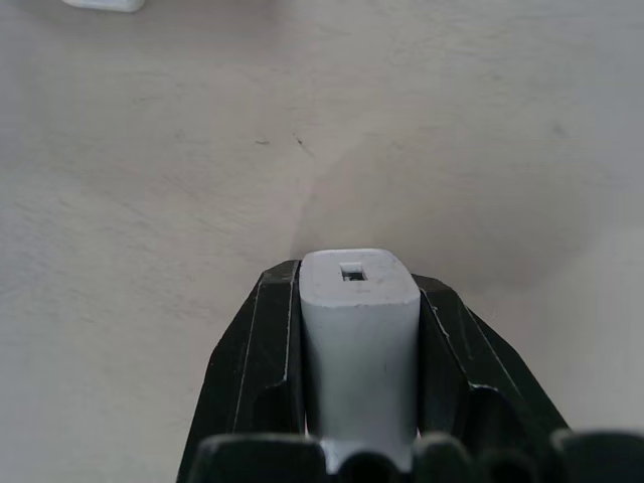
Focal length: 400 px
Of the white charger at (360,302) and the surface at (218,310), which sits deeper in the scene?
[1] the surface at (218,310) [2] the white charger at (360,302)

1

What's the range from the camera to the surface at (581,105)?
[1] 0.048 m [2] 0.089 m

2

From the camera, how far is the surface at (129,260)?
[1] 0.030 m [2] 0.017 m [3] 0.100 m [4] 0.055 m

3

